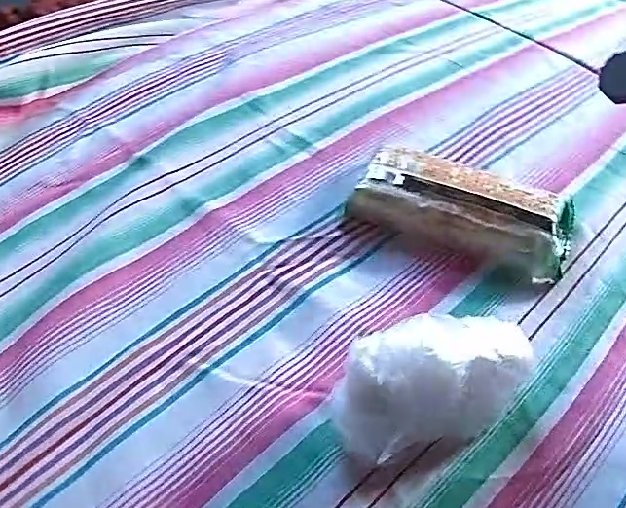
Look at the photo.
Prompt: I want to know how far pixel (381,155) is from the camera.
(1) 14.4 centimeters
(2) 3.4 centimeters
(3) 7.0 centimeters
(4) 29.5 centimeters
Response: (4) 29.5 centimeters

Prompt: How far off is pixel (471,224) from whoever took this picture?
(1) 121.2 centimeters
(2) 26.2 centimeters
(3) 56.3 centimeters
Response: (2) 26.2 centimeters

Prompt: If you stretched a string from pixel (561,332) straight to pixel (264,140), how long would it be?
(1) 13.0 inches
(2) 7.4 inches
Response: (2) 7.4 inches

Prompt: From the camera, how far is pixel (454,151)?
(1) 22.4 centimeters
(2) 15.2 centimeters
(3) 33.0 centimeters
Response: (3) 33.0 centimeters

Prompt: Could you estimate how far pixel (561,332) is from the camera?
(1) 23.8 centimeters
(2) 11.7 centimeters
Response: (1) 23.8 centimeters

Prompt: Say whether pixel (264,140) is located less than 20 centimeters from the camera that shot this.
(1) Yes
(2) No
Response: (2) No

